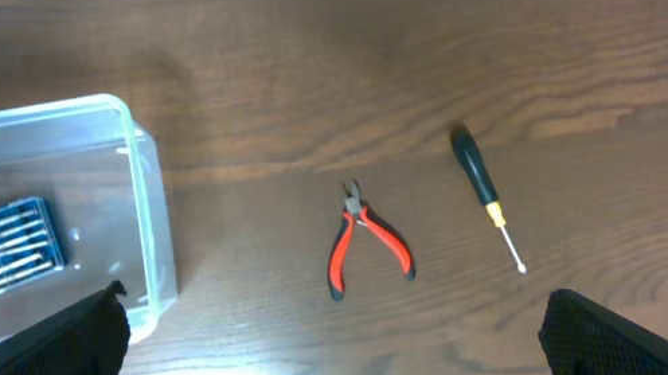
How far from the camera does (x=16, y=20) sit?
0.430 m

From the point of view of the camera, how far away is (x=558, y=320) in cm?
9.2

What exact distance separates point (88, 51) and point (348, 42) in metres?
0.266

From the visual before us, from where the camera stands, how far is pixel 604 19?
47.2 centimetres

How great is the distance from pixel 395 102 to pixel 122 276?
1.029ft

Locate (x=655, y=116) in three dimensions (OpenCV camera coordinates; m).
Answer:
(0.345, -0.077, 0.463)

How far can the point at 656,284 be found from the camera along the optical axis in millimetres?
442

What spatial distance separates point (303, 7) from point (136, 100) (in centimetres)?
19.5

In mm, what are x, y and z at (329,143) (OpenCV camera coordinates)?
(-4, -45, 437)

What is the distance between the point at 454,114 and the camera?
17.66 inches

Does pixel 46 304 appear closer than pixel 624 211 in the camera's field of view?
Yes

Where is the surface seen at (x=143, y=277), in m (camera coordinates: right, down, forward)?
(-0.179, 0.084, 0.410)

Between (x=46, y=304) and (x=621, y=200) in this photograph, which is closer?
(x=46, y=304)

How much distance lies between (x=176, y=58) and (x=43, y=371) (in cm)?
41.5

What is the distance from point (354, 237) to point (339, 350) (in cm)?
10.6

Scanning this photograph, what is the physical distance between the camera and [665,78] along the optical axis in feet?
1.539

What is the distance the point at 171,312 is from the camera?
0.409m

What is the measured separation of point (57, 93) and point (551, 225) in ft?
1.681

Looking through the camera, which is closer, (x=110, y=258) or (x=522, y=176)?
(x=110, y=258)

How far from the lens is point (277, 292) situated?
16.43 inches

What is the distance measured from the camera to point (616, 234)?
44.5 centimetres
